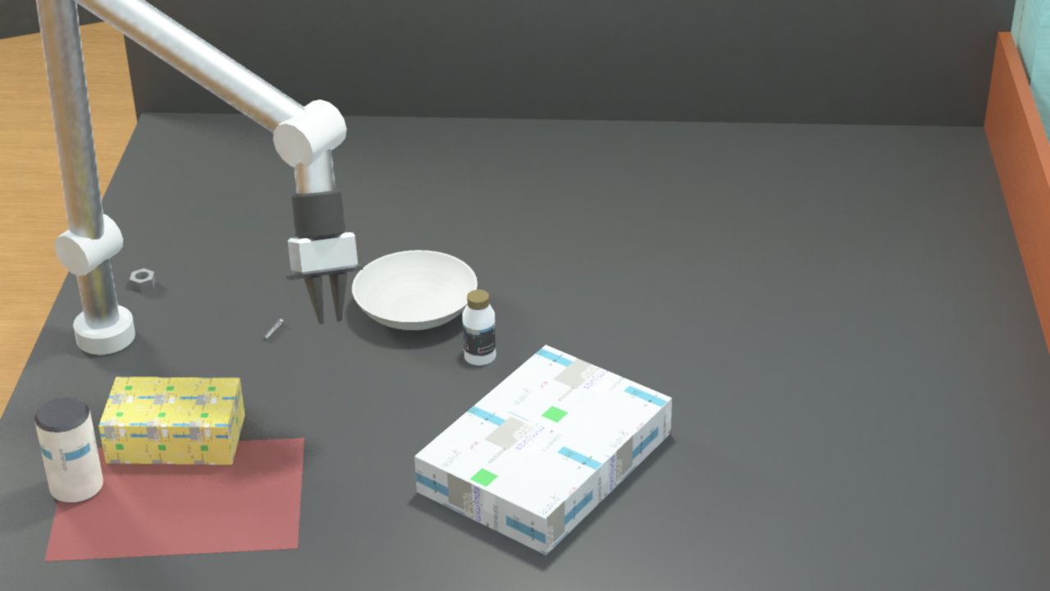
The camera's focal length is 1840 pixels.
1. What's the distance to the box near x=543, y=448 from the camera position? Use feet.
7.4
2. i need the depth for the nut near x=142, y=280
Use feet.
8.7
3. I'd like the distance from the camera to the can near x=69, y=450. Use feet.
7.3
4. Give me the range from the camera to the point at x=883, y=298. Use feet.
8.6
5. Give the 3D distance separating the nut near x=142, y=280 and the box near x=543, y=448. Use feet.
2.4
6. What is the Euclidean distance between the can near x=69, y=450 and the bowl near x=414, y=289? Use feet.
2.0
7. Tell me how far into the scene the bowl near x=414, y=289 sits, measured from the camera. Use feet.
8.7
